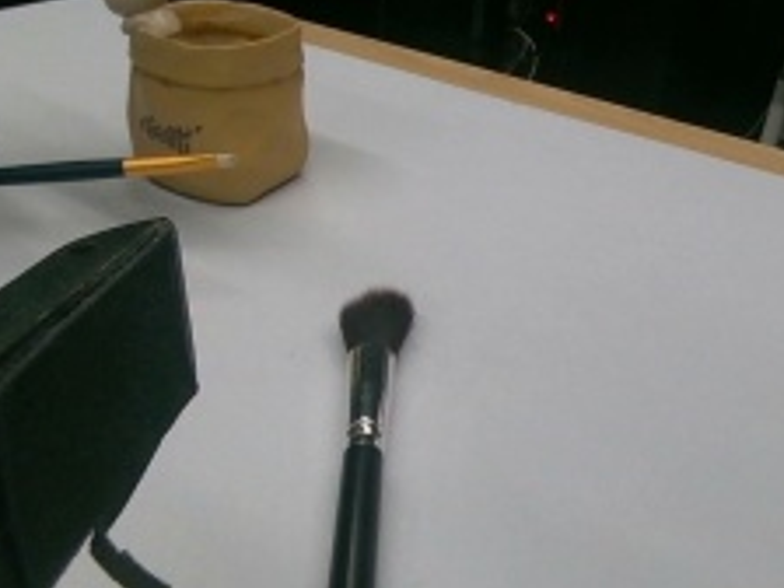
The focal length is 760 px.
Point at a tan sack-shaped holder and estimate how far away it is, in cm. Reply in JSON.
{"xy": [218, 75], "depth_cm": 32.3}
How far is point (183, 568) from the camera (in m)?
0.193
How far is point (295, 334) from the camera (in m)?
0.278
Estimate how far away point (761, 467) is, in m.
0.240
